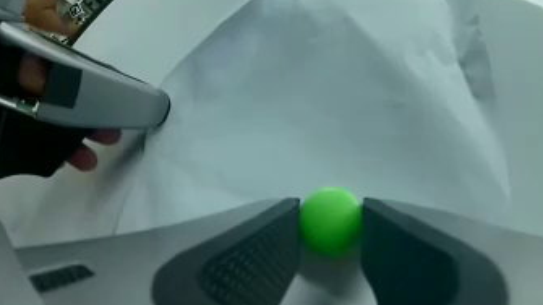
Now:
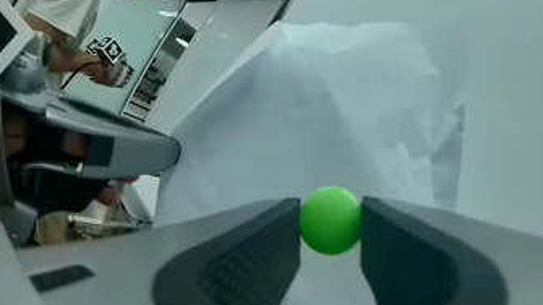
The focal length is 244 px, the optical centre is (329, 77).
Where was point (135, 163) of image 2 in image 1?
moved
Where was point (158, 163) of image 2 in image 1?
moved
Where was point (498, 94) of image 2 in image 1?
[339, 78]
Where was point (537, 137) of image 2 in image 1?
[372, 156]
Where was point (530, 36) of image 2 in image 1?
[422, 15]
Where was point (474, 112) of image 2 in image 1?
[295, 94]
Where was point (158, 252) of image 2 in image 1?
on the gripper
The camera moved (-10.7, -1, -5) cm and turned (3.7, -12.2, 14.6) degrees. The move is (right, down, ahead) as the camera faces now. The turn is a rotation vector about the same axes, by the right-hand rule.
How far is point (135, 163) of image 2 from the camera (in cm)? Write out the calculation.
Match in image 1: it moved, so can't triangulate
Estimated depth ~ 12.6 cm
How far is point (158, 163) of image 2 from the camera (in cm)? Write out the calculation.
Match in image 1: it moved, so can't triangulate
Estimated depth ~ 14.4 cm
